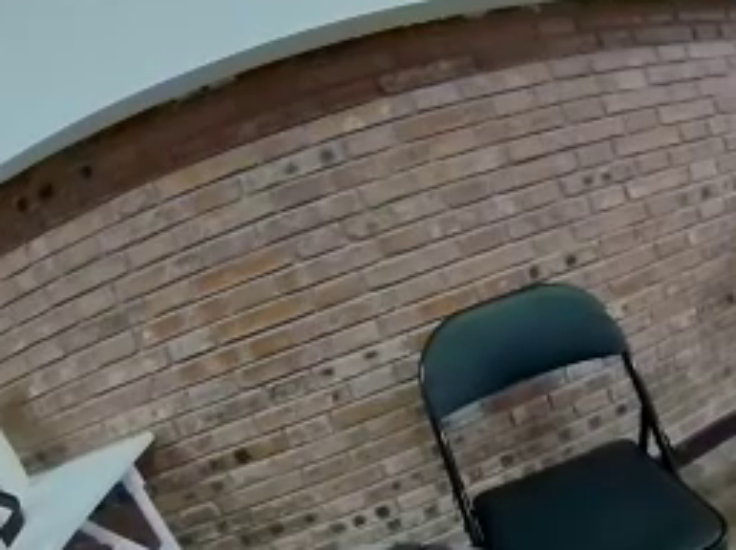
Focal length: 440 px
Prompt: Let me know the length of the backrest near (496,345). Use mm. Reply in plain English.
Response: I make the backrest near (496,345) about 412 mm.

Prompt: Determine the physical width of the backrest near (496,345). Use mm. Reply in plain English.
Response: Maybe 166 mm.

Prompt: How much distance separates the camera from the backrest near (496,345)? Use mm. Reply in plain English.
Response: That's 887 mm.

